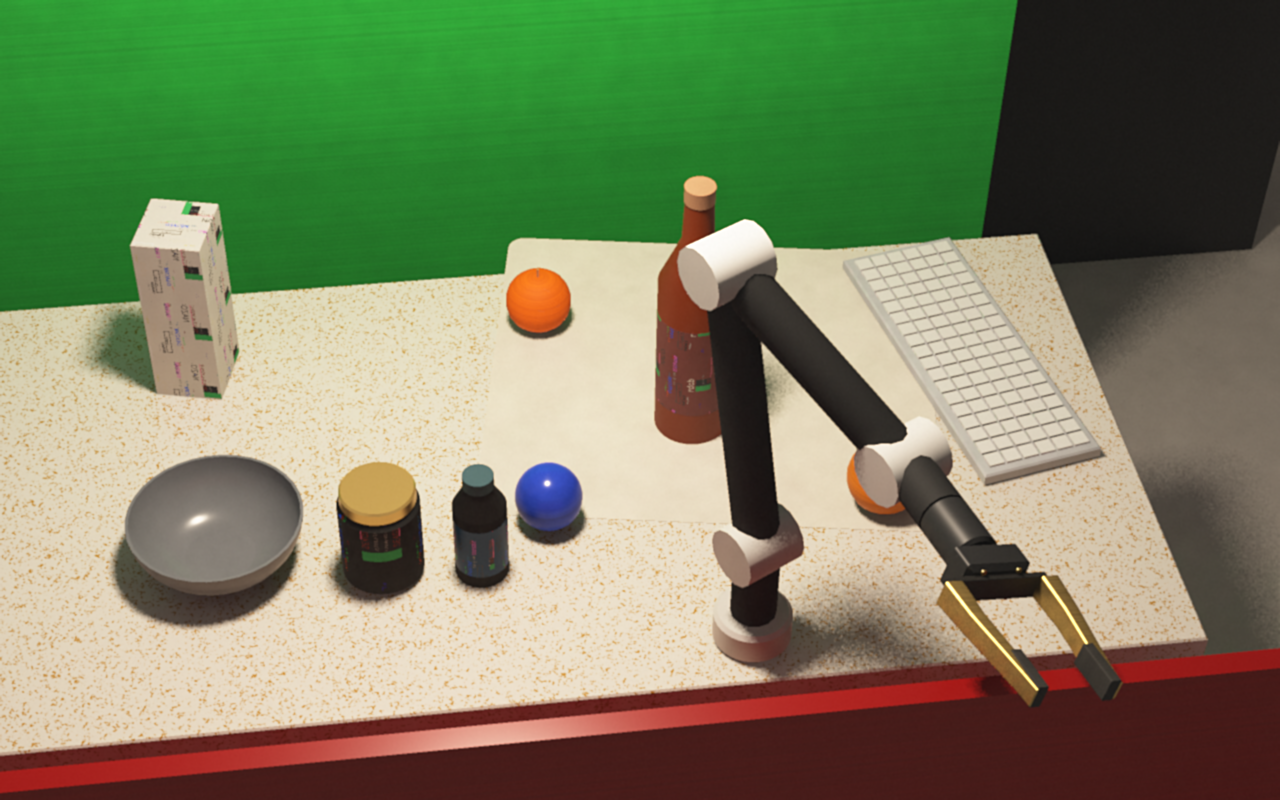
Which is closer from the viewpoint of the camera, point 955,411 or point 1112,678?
point 1112,678

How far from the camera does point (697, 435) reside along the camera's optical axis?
2259 mm

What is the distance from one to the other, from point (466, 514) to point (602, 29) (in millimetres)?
706

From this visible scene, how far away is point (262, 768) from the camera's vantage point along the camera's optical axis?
168.9 centimetres

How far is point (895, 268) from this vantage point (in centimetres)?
245.2

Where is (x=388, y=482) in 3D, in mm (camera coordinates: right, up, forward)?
(-233, -77, 2068)

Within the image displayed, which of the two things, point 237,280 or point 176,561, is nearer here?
point 176,561

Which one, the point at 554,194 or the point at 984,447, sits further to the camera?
the point at 554,194

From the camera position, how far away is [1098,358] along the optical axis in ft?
11.18

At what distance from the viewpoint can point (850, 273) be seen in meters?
2.45

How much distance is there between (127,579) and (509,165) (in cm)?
75.6

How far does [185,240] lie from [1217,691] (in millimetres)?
1065

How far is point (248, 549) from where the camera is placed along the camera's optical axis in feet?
7.04

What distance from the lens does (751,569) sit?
6.446 feet

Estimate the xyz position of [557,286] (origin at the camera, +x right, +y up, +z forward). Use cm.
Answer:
(-8.7, 12.0, 235.5)

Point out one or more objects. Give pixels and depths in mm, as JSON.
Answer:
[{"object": "keyboard", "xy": [970, 361], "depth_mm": 2340}, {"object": "bottle", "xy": [480, 529], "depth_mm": 2065}]

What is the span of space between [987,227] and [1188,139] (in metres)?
0.33

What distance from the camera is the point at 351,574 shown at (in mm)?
2102
